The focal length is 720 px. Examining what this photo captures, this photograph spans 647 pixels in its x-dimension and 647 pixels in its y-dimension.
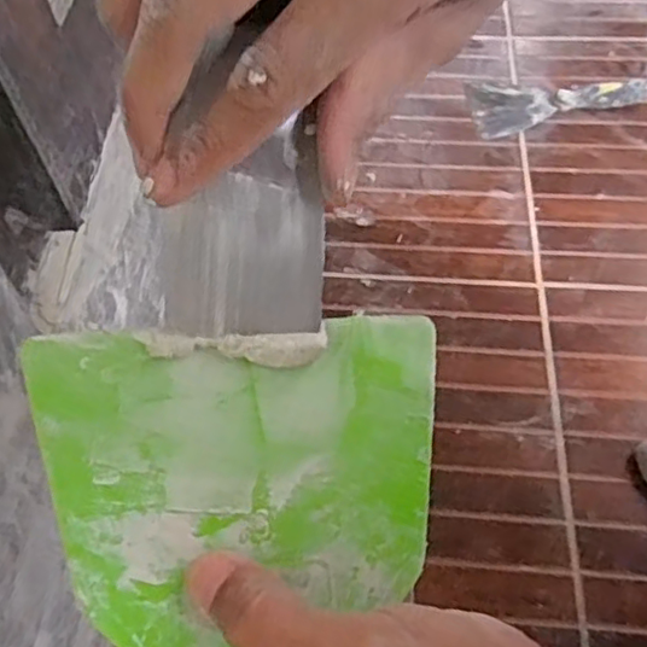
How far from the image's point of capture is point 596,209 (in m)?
0.780

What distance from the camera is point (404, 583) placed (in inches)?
8.32

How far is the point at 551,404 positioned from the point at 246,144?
1.726ft

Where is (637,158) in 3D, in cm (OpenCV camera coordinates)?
(35.1, -18.4, 82.5)

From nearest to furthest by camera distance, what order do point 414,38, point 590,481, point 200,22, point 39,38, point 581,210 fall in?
point 200,22 < point 414,38 < point 39,38 < point 590,481 < point 581,210

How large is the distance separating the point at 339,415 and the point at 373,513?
0.031 meters

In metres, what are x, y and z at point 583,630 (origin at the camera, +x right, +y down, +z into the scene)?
(0.193, 0.228, 0.541)

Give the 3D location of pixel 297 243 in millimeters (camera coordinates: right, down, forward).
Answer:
(-8, -24, 213)

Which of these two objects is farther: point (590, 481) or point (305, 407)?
point (590, 481)

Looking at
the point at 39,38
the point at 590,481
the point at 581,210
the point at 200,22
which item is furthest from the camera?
the point at 581,210

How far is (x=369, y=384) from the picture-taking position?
0.224 m

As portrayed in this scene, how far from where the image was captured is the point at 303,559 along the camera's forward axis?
20.6 centimetres

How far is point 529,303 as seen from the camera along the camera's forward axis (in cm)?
71.2

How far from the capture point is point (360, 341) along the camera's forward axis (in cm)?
22.6

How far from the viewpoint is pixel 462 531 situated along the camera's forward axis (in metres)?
0.581

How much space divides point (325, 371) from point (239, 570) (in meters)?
0.064

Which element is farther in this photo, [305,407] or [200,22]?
[305,407]

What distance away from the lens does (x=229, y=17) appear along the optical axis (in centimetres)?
17.5

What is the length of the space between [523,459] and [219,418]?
1.522ft

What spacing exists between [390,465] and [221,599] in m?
0.065

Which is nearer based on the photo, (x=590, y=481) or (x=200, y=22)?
(x=200, y=22)

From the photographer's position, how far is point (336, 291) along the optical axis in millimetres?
714
